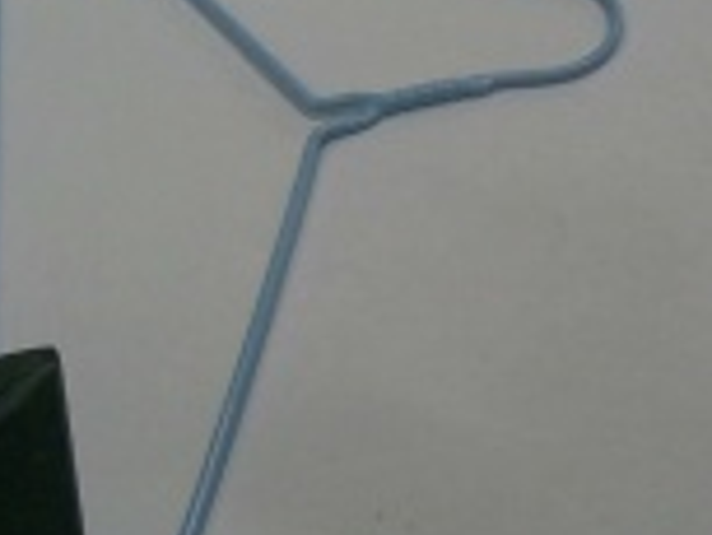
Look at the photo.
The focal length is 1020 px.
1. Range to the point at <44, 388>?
3.5 inches
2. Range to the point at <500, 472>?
9.0 inches
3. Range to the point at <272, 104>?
12.4 inches
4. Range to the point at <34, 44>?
13.9 inches
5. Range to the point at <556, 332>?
9.8 inches
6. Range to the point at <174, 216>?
11.6 inches
